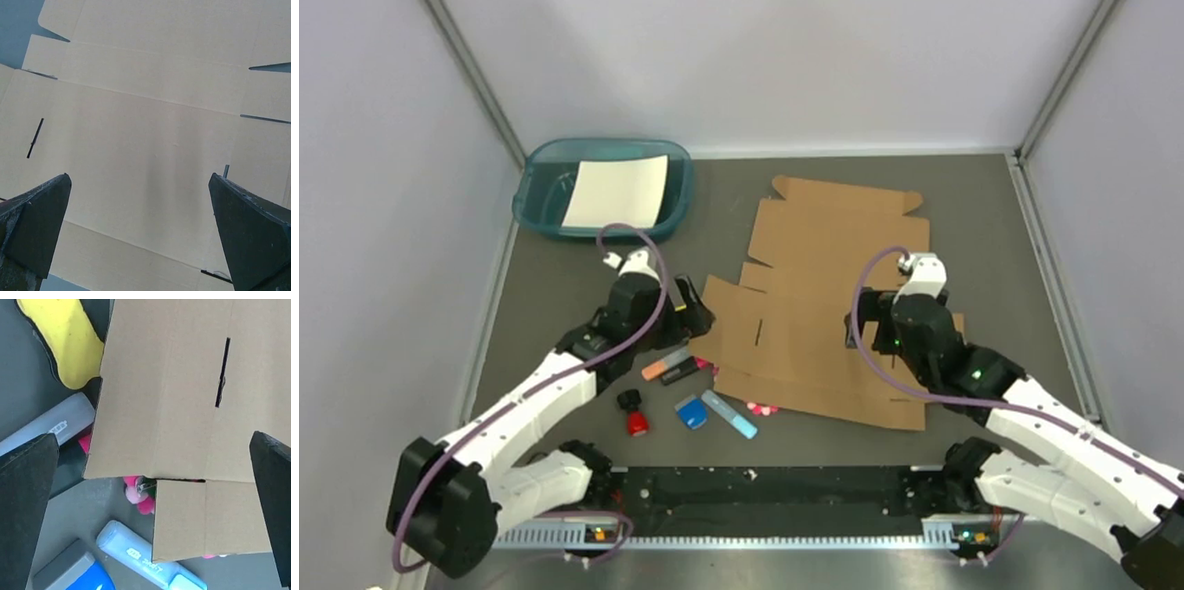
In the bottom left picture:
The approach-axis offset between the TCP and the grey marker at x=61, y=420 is 4.7 centimetres.
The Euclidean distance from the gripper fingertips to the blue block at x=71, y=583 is 14.3 centimetres.
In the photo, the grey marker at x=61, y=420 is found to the left of the gripper.
